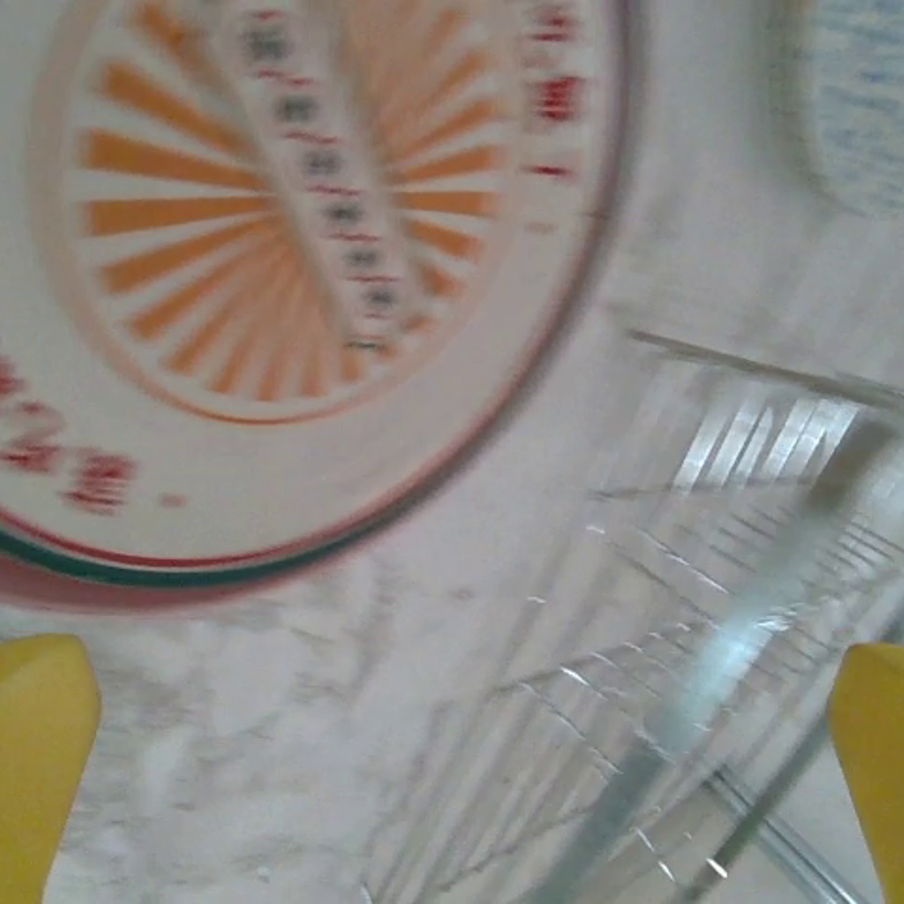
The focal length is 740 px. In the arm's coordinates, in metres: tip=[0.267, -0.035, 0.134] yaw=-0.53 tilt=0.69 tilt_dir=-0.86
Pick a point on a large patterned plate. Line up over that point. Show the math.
Large patterned plate: at (217, 268)
Going straight down, the gripper lands at: (167, 330)
Gap right in the image ≈ 0.015 m
Gap up in the image ≈ 0.009 m
Image right, in the arm's axes = (cos(yaw), sin(yaw)) = (cos(-0.53), sin(-0.53)) = (0.863, -0.506)
Image up, in the arm's axes = (-sin(yaw), cos(yaw)) = (0.506, 0.863)
Move = gap right × image right + gap up × image up = 0.015 × (0.863, -0.506) + 0.009 × (0.506, 0.863) = (0.017, 0.000) m
Goal = tip + move = (0.267, -0.035) + (0.017, 0.000) = (0.284, -0.035) m
Length of the move = √(0.017² + 0.000²) = 0.017 m
Lined up before the move (within 0.02 m)? 0.017 < 0.02, so yes
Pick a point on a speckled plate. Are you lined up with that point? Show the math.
Speckled plate: at (903, 95)
Going straight down, the gripper lands at: (167, 330)
Gap right in the image ≈ 0.305 m
Gap up in the image ≈ -0.004 m
Image right, in the arm's axes = (cos(yaw), sin(yaw)) = (cos(-0.53), sin(-0.53)) = (0.863, -0.506)
Image up, in the arm's axes = (-sin(yaw), cos(yaw)) = (0.506, 0.863)
Move = gap right × image right + gap up × image up = 0.305 × (0.863, -0.506) + (-0.004) × (0.506, 0.863) = (0.261, -0.158) m
Goal = tip + move = (0.267, -0.035) + (0.261, -0.158) = (0.528, -0.193) m
Length of the move = √(0.261² + (-0.158)²) = 0.305 m
Lined up (within 0.02 m)? 0.305 ≥ 0.02, so no
